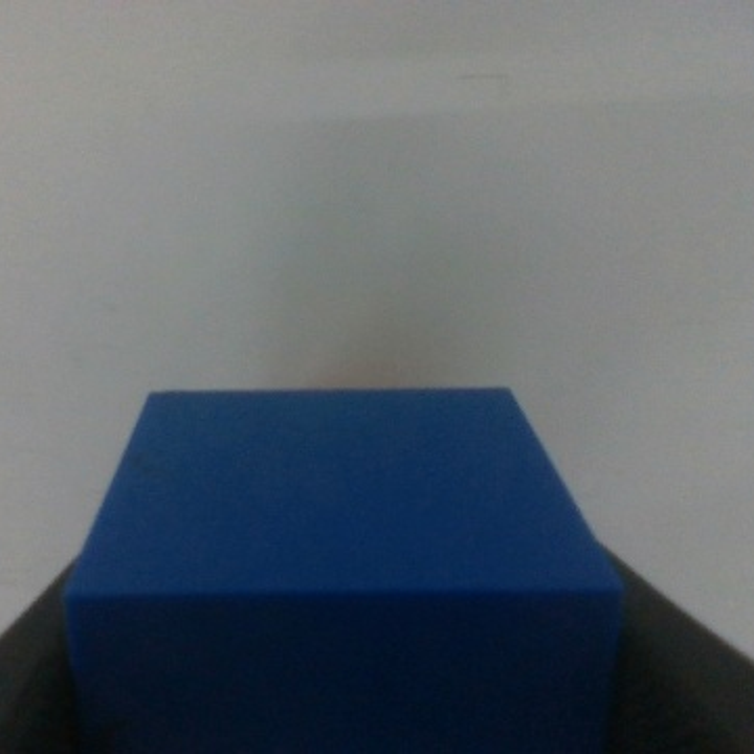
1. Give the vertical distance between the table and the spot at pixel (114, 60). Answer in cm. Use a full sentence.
Measured up from the table, the spot at pixel (114, 60) is at 0.0 cm.
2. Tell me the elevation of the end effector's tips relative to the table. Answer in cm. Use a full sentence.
To bring its tips level with the table, the hand must descend 16.9 cm.
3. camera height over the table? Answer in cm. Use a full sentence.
The camera is 29.0 cm above the table.
